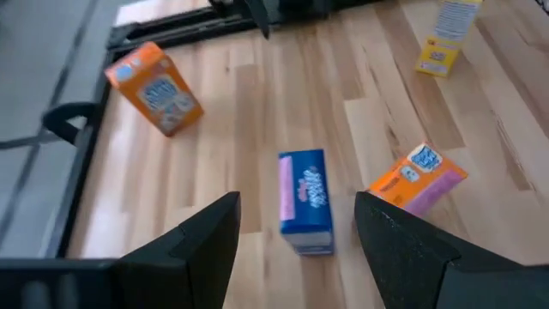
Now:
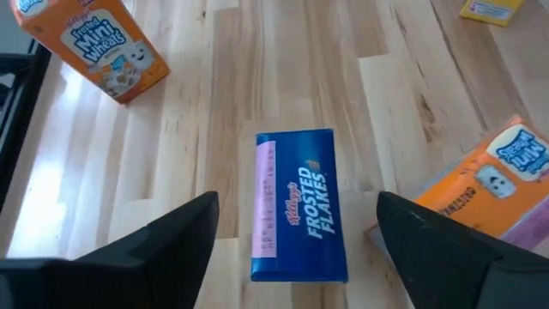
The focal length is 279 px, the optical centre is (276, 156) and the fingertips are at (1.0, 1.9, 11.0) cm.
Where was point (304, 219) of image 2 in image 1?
[308, 198]
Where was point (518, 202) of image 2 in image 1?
[420, 184]
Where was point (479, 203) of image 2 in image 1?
[400, 185]
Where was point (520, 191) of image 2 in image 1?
[421, 178]
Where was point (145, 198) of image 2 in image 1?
[190, 206]
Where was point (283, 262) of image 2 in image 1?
[298, 220]
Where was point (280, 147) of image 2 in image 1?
[294, 159]
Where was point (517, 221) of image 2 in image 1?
[419, 193]
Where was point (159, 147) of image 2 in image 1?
[198, 167]
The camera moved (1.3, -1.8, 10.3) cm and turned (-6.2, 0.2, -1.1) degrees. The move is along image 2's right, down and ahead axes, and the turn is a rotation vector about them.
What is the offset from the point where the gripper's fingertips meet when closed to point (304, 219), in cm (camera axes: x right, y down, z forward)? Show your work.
Same point in image 1: (308, 198)
Lens distortion: small
With the camera's turn undone = (308, 198) rotated by (6.2, -0.2, 1.1) degrees = (306, 168)
Shift in y = 168 - 219 = -51 px
Pixels from centre = 168 - 156 = 12 px
Depth = (focal length * move down - pixels from centre * move ahead) / shift = (279 * (-1.8) - 12 * 10.3) / (-51) = (-502.2 - 123.6) / (-51) = -625.8 / (-51) = 12.3 cm
Right of the camera = (x - centre x) * depth / focal length = (304 - 276) * 12.3 / 279 = 1.2 cm
Down from the camera = (y - centre y) * depth / focal length = (219 - 156) * 12.3 / 279 = 2.8 cm
Offset = (right, down, depth) - fingertips = (1.2, 2.8, 12.3) - (1.0, 1.9, 11.0) = (0.2, 0.9, 1.3) cm
Would closing now pinch that exact spot? maybe
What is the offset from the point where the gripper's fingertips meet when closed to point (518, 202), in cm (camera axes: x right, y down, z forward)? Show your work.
Same point in image 1: (420, 184)
Lens distortion: small
With the camera's turn undone = (420, 184) rotated by (6.2, -0.2, 1.1) degrees = (418, 156)
Shift in x = 418 - 518 = -100 px
Pixels from centre = 418 - 276 = 142 px
Depth = (focal length * move right - pixels from centre * move ahead) / shift = (279 * 1.3 - 142 * 10.3) / (-100) = (362.7 - 1462.6) / (-100) = -1099.9 / (-100) = 11.0 cm
Right of the camera ≈ 9.7 cm
Down from the camera ≈ 1.8 cm
Offset = (right, down, depth) - fingertips = (9.7, 1.8, 11.0) - (1.0, 1.9, 11.0) = (8.7, -0.1, 0.0) cm
Would closing now pinch that exact spot? no
